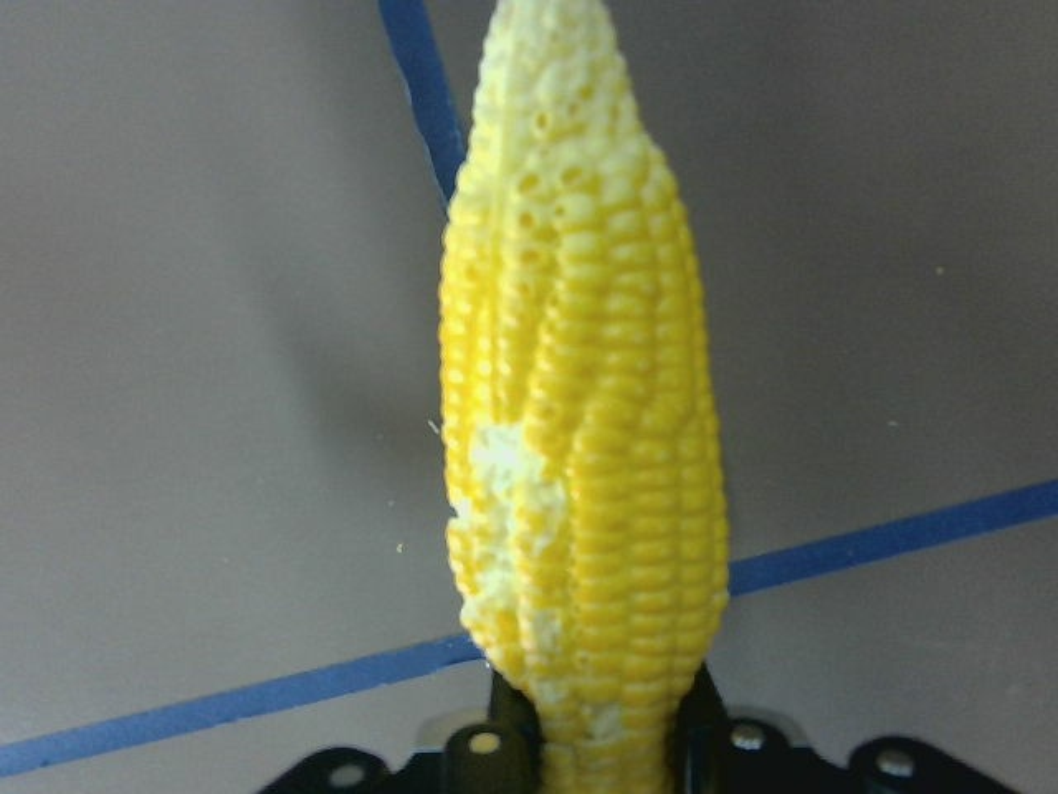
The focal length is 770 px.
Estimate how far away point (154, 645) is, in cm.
22.0
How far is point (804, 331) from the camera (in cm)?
19.4
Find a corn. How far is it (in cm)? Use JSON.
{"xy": [589, 525], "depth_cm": 11.7}
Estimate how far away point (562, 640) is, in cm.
12.2
